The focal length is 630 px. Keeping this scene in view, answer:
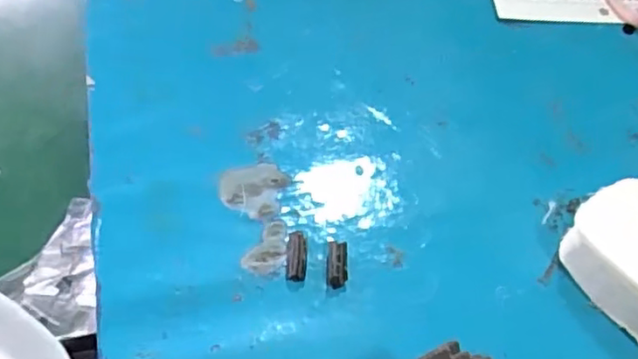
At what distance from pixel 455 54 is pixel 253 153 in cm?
14.4

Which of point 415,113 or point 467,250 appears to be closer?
point 467,250

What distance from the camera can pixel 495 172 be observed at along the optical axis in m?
0.352

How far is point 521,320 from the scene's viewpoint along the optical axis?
0.307m

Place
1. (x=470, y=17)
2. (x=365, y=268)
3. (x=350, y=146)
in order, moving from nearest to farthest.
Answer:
(x=365, y=268)
(x=350, y=146)
(x=470, y=17)

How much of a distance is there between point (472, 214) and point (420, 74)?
0.095 meters

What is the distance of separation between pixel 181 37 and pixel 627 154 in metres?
0.272

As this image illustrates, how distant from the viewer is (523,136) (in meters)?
0.365

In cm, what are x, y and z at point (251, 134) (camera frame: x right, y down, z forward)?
(-3.8, -2.5, 35.3)

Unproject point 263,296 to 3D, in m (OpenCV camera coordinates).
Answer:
(-0.027, 0.056, 0.306)

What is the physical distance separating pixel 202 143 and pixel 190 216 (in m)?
0.046

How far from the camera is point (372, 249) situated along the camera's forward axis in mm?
322

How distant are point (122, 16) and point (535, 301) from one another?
29.2 cm

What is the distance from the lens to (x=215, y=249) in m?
0.321

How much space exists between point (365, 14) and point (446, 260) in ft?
0.549

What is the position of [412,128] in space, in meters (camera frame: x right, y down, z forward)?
(0.054, -0.029, 0.365)

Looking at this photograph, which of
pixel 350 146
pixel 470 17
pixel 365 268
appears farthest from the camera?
pixel 470 17

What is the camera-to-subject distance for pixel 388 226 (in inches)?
13.00

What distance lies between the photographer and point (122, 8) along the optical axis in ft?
1.305

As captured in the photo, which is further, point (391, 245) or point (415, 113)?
point (415, 113)

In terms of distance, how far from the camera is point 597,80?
38.4 cm

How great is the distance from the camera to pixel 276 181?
340 millimetres
